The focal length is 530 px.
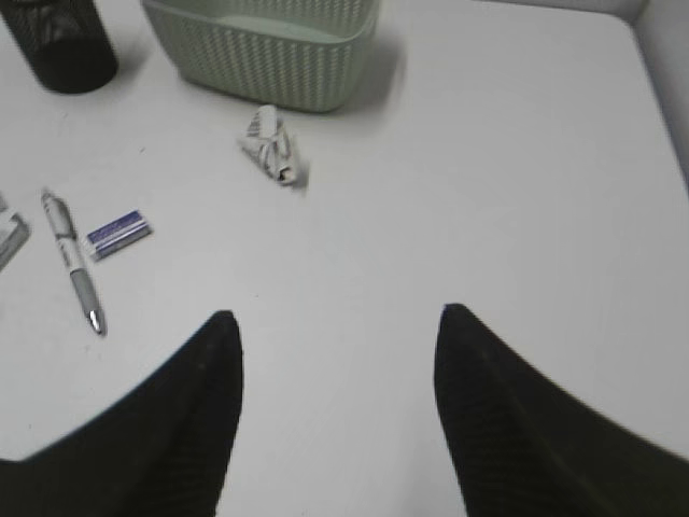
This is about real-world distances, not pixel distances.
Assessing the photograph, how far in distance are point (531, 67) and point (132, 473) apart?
0.568 m

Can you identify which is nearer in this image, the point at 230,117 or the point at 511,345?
the point at 511,345

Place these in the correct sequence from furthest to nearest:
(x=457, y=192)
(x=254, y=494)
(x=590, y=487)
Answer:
1. (x=457, y=192)
2. (x=254, y=494)
3. (x=590, y=487)

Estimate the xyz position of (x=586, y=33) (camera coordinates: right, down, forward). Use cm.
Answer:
(26.2, -22.5, 58.4)

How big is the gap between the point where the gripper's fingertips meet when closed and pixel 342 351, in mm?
250

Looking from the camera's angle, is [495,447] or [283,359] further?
[283,359]

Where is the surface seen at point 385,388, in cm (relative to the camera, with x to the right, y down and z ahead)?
(2.6, 10.0, 35.3)

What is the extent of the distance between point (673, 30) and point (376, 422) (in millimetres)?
514

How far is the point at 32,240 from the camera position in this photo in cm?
40.6

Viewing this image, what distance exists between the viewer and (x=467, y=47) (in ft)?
1.842

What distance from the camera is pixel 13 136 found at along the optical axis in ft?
1.524

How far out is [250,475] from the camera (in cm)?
32.2

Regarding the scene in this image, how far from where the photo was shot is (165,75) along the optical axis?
51.7 centimetres

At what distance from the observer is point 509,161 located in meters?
0.472

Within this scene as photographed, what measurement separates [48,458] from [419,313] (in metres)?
0.331

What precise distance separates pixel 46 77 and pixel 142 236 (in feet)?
0.662

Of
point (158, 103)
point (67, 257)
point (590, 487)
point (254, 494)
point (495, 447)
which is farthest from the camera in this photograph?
point (158, 103)

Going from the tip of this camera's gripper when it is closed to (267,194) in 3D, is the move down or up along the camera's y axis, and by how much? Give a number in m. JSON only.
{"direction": "up", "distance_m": 0.063}

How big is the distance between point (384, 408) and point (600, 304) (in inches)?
7.17

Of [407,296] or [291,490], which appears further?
[407,296]

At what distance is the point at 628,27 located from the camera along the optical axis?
23.20 inches

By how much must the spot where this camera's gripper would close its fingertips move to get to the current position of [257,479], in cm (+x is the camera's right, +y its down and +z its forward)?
(-5.3, 12.0, 20.0)

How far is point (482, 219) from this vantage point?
0.435 metres

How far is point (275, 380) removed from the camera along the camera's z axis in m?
0.353

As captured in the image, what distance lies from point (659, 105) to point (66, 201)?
1.930ft

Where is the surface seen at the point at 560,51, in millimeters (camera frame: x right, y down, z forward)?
(226, -199, 565)

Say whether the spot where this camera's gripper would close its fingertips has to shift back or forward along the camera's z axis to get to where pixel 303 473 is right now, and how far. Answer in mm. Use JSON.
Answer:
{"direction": "forward", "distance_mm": 202}
